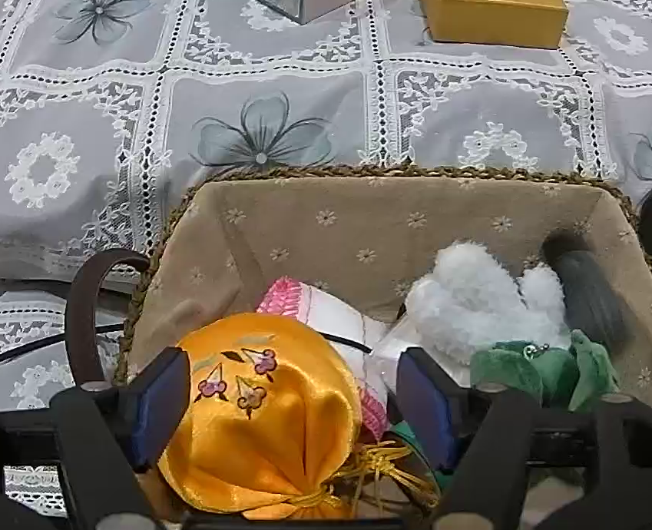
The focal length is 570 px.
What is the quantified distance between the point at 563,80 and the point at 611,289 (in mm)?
133

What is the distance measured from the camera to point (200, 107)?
0.300 metres

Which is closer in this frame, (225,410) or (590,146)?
(225,410)

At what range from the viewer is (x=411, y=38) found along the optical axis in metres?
0.344

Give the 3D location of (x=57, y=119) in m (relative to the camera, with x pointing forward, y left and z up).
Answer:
(0.300, 0.155, 0.083)

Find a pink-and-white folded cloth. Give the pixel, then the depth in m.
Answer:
[314,305], 0.284 m

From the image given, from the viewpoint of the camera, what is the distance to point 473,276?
0.248m

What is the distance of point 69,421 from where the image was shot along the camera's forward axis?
88mm

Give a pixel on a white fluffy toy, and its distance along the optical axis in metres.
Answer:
(476,294), 0.249 metres

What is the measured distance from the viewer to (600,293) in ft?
0.848

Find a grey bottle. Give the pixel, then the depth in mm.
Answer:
(587, 294), 260 mm

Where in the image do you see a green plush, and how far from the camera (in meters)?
(545,367), 0.208 meters

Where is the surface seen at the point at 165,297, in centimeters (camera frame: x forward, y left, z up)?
(24.6, 7.0, -1.5)

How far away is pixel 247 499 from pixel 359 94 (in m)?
0.212

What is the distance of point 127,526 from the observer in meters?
0.061

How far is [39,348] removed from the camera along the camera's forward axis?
29.8cm

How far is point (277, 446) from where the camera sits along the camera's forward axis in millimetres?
198

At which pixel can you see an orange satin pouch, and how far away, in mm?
[269, 417], 195 mm

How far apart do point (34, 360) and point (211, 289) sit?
117mm

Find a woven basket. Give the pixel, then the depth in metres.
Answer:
[369, 217], 0.298 metres

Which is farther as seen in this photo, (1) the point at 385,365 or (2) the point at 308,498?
(1) the point at 385,365

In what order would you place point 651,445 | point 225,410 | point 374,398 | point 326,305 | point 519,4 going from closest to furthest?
point 651,445, point 225,410, point 374,398, point 326,305, point 519,4

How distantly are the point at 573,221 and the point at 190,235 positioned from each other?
0.203m
